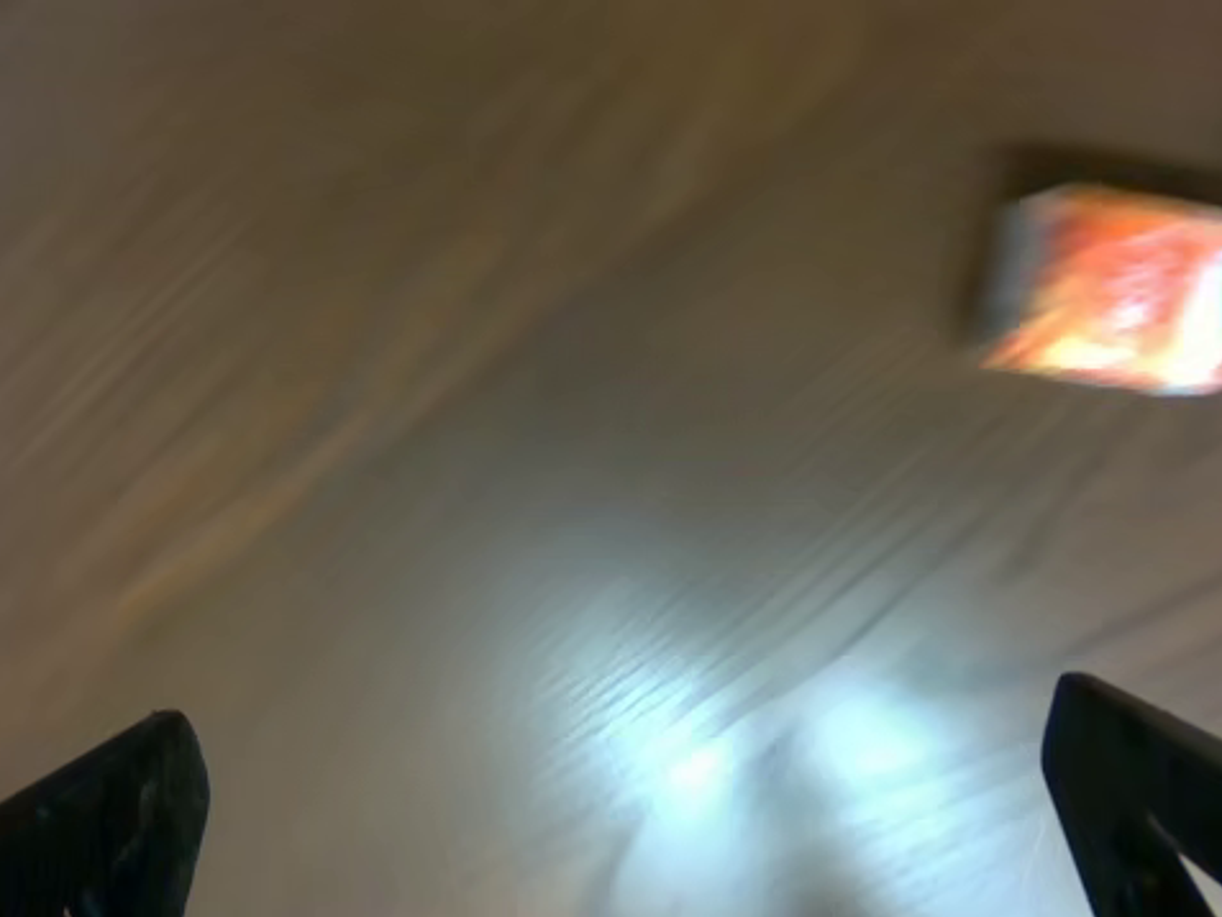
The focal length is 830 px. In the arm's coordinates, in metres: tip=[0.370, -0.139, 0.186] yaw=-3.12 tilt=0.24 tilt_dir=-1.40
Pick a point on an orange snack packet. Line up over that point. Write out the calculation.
Orange snack packet: pixel (1131, 285)
Going straight down, the gripper lands at: (627, 449)
Error right in the picture ≈ 0.156 m
Error up in the picture ≈ 0.058 m
Picture right, in the arm's axes = (cos(yaw), sin(yaw)) = (cos(-3.12), sin(-3.12)) = (-1.000, -0.022)
Picture up, in the arm's axes = (-sin(yaw), cos(yaw)) = (0.022, -1.000)
Move = error right × picture right + error up × picture up = 0.156 × (-1.000, -0.022) + 0.058 × (0.022, -1.000) = (-0.155, -0.061) m
Goal = tip + move = (0.370, -0.139) + (-0.155, -0.061) = (0.215, -0.200) m
Length of the move = √((-0.155)² + (-0.061)²) = 0.167 m
Already lined up (within 0.02 m)? 0.167 ≥ 0.02, so no
